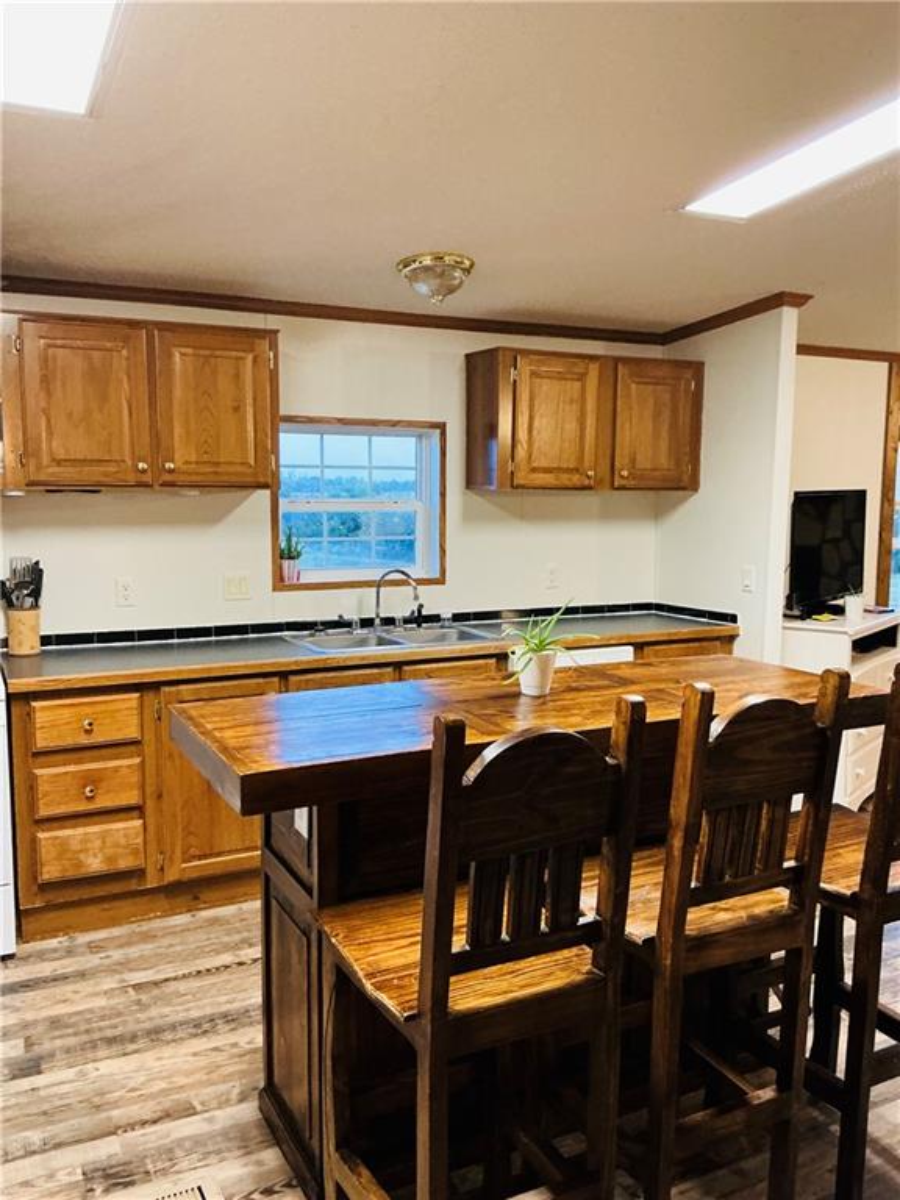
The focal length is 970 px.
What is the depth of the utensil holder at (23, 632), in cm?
361.3
